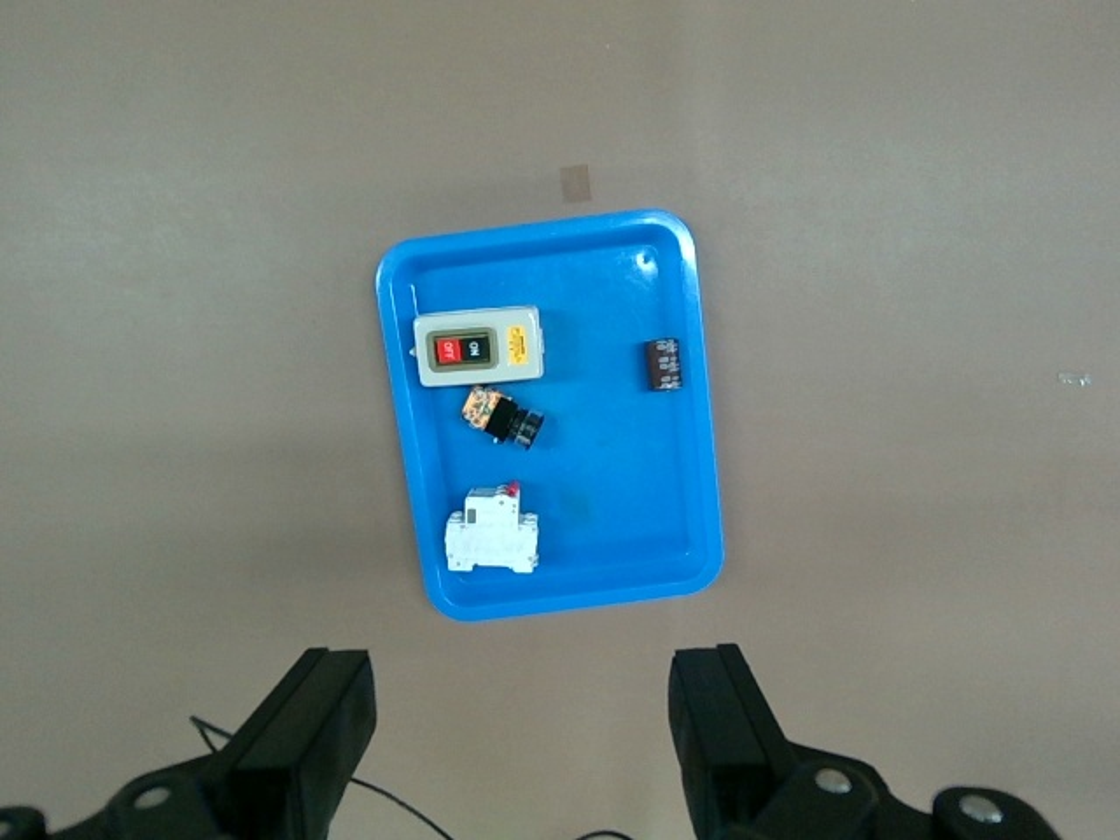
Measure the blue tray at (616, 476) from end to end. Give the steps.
Real size ≈ 33.0 cm
Opposite edges: (528, 224), (577, 606)
Apparent size = √((577 − 528)² + (606 − 224)²) = 385 px
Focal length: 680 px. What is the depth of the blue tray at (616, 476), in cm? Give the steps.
Distance from the camera = focal length × real size / apparent size = 680 × 33.0 / 385 = 58.3 cm
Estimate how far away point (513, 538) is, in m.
0.582
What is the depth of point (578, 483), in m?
0.613
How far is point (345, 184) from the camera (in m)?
0.568
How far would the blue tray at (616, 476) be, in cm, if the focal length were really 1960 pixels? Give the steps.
Distance from the camera = focal length × real size / apparent size = 1960 × 33.0 / 385 = 168.0 cm
